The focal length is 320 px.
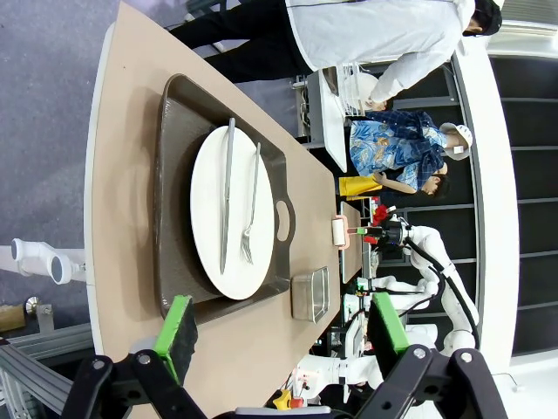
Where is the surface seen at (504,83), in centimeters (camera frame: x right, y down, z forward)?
(351.5, -202.5, 372.7)

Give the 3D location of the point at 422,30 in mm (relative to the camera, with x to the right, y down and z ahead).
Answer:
(515, -654, 915)

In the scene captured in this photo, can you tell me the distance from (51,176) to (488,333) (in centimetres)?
508.6

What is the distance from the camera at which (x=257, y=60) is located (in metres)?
1.164

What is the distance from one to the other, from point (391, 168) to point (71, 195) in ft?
6.029

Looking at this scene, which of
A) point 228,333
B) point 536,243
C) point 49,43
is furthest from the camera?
point 536,243

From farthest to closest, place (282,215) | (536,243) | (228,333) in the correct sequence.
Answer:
(536,243) > (282,215) > (228,333)

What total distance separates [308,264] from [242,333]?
41.2 cm

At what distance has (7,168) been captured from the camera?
0.765 meters

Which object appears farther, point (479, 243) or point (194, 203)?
point (479, 243)

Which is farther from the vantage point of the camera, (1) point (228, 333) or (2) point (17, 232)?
(2) point (17, 232)

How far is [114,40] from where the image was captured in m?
0.265

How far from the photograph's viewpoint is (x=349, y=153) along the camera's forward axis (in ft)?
6.874

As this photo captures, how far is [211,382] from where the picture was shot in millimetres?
393

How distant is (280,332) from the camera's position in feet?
2.140

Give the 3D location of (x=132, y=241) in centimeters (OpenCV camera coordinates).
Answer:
(-14.5, 2.7, 29.5)

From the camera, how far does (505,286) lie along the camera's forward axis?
11.848ft

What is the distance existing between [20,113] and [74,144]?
26.9 centimetres

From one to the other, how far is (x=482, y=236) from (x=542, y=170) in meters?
1.424

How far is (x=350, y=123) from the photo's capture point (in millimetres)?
2082

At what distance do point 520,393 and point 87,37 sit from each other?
209.65 inches

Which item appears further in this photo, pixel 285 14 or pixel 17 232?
pixel 285 14

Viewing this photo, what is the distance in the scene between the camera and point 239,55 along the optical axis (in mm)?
1184
